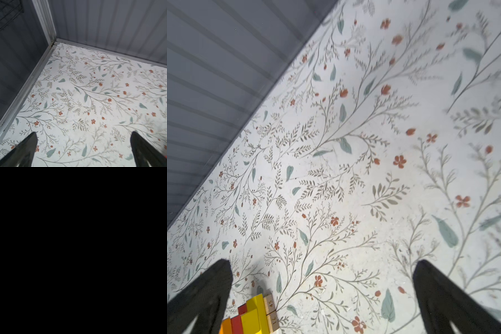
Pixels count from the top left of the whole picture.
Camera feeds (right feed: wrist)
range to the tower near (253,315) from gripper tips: 301mm.
